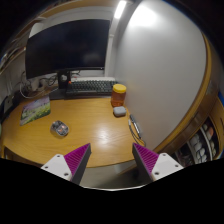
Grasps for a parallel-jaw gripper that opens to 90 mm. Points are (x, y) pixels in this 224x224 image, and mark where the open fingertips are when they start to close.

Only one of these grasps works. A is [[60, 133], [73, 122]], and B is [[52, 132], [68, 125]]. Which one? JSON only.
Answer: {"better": "B", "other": "finger_hits_object"}

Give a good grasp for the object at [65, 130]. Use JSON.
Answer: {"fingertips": [[54, 134], [64, 123]]}

